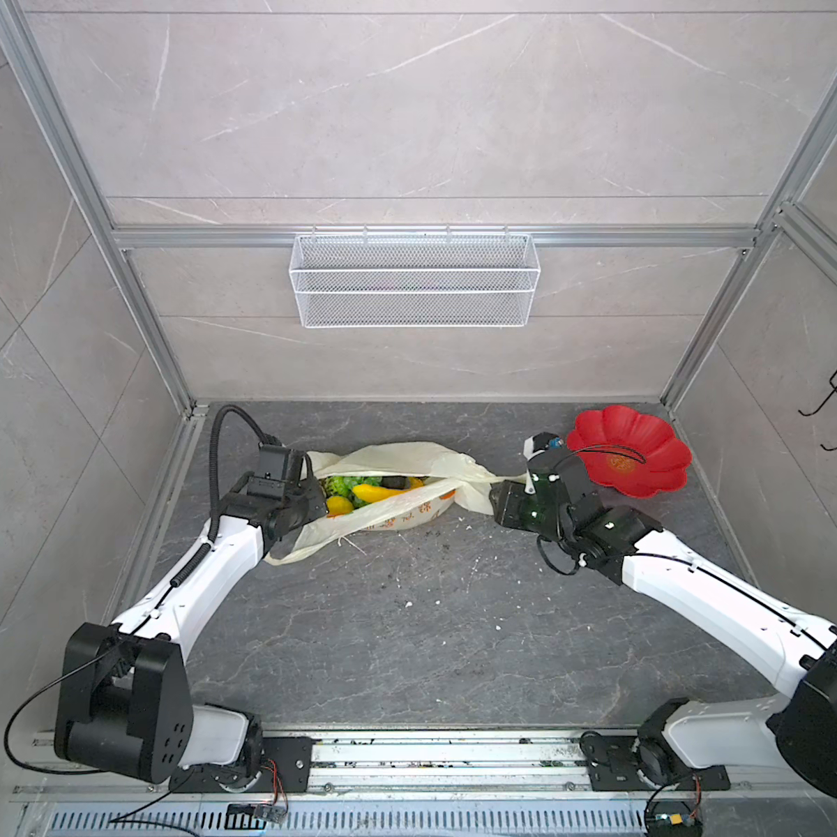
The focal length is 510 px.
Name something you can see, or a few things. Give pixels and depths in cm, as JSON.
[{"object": "aluminium base rail", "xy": [533, 784], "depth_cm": 74.2}, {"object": "white wire mesh basket", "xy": [333, 288], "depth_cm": 95.5}, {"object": "aluminium frame rail", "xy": [49, 105], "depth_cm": 76.6}]
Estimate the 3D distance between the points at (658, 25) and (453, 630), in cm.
96.7
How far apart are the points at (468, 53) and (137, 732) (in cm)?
91.1
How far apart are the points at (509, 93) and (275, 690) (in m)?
1.002
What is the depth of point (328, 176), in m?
0.866
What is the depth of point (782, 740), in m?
0.455
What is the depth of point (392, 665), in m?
0.848
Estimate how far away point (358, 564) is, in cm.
95.7
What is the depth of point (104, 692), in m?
0.457
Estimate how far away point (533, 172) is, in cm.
86.4
